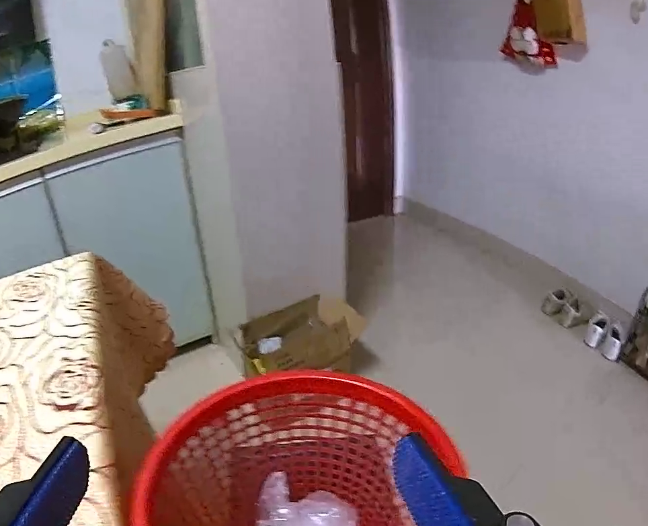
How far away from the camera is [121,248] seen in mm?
1054

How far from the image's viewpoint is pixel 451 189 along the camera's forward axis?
2.158 m

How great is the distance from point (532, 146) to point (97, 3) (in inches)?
73.06

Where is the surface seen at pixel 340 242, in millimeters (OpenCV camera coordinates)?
(46, -56, 1155)

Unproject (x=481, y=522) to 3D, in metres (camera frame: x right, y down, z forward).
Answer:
(0.037, 0.052, 0.071)

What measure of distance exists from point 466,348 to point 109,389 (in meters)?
1.292

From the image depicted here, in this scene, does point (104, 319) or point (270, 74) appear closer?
point (104, 319)

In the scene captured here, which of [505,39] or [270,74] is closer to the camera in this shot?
[270,74]

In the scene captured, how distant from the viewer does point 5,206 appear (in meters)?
0.813

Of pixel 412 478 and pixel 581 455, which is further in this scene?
pixel 581 455

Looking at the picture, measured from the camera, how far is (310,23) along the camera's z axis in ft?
2.799

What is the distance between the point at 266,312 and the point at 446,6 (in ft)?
5.742

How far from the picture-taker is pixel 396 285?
1.746 metres

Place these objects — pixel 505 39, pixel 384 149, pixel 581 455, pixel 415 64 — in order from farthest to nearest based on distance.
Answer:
pixel 384 149, pixel 415 64, pixel 505 39, pixel 581 455

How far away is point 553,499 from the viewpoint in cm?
83.4

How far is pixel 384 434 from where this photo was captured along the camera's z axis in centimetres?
29.1

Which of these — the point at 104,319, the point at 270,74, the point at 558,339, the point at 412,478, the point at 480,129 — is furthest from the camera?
the point at 480,129

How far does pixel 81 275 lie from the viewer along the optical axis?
446mm

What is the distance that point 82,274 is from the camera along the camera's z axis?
17.70 inches

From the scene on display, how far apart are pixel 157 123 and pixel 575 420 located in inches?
58.64

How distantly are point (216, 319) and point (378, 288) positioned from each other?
0.704 m

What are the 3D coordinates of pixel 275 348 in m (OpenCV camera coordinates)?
(-0.129, 0.228, 1.089)

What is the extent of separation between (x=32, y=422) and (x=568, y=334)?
171.1cm
